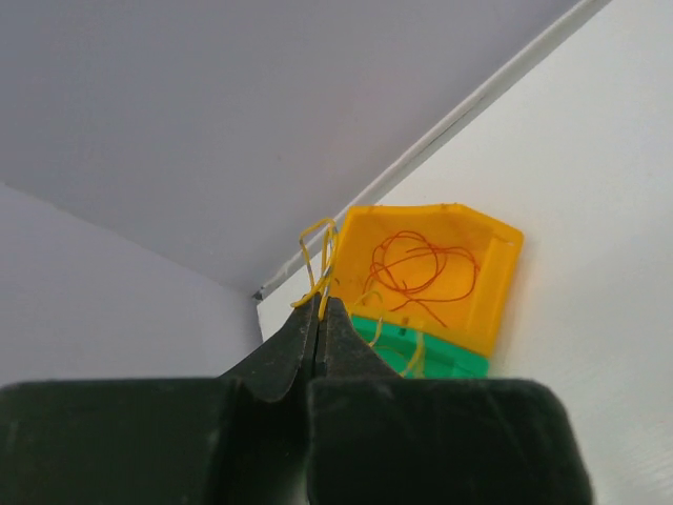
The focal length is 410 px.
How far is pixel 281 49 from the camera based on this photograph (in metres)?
0.443

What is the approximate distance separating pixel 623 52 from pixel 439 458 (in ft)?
1.754

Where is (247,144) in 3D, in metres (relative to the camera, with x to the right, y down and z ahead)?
(-0.113, -0.140, 0.504)

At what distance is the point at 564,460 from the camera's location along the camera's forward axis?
30 mm

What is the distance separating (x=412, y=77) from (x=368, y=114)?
0.227 feet

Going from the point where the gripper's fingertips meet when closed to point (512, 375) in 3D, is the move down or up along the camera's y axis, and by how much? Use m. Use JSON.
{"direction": "down", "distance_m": 0.084}

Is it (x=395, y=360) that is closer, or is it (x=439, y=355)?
(x=439, y=355)

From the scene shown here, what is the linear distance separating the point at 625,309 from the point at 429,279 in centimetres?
17.5

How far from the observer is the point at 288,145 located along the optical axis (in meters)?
0.522

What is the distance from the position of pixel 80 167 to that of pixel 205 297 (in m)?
0.226

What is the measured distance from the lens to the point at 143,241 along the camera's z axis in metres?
0.553

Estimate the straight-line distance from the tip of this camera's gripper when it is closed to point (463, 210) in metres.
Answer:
0.255

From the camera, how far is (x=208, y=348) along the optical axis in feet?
1.718

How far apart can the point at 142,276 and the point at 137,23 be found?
285mm

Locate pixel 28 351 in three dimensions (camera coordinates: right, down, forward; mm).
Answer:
(-270, 81, 353)

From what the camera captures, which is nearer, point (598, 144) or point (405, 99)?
point (598, 144)

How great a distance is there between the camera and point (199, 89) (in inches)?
17.56

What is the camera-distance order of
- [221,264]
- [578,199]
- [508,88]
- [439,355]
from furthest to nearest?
[221,264], [508,88], [578,199], [439,355]

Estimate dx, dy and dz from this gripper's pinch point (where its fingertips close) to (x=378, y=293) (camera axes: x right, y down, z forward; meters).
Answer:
(0.050, 0.023, 0.321)

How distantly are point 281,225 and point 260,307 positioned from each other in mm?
128

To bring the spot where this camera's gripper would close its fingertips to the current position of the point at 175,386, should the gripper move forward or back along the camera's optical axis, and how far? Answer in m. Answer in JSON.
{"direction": "back", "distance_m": 0.116}

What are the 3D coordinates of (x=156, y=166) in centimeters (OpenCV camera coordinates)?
(-22.0, -11.0, 49.0)

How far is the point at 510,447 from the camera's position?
3.0 centimetres

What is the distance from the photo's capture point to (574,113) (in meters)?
0.426

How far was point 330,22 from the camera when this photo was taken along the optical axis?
1.439 feet

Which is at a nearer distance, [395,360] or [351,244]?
[395,360]

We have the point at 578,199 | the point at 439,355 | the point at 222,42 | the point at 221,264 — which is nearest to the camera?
the point at 439,355
